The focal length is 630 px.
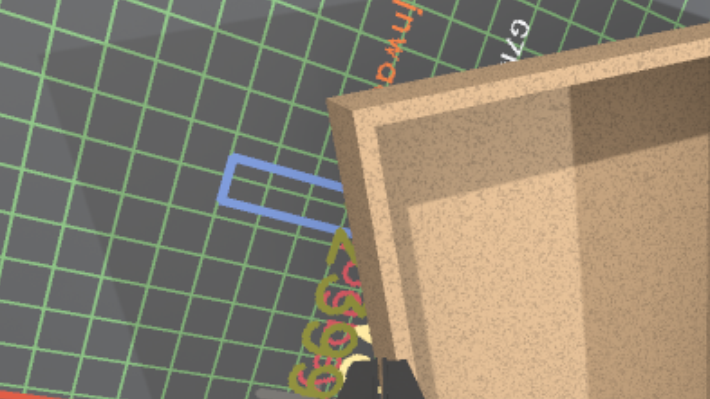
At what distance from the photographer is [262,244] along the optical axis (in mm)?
228

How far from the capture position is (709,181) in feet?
0.86

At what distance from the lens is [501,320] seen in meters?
0.26

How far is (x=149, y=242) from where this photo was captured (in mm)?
218

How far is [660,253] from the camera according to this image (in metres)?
0.27

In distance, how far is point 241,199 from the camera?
0.22 metres

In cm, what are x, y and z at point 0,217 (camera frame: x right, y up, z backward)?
(-11.2, -0.6, -20.6)

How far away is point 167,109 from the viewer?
21.0cm

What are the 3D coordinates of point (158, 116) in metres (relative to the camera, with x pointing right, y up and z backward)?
(-0.063, 0.027, -0.209)

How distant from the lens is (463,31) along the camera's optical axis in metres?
0.23

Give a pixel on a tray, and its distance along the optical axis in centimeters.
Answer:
(593, 280), 26.1 centimeters

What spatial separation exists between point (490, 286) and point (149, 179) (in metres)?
0.13

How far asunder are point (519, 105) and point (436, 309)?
0.08 metres
